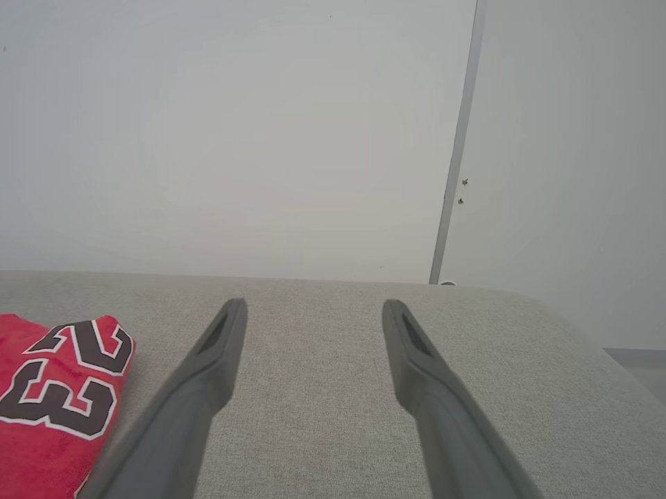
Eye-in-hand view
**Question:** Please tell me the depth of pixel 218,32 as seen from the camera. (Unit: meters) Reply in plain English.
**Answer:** The depth of pixel 218,32 is 0.511 m.

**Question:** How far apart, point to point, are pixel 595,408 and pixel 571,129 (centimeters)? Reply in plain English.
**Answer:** Measured in 3D, the distance from pixel 595,408 to pixel 571,129 is 52.4 cm.

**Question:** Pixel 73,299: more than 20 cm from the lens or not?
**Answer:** Yes.

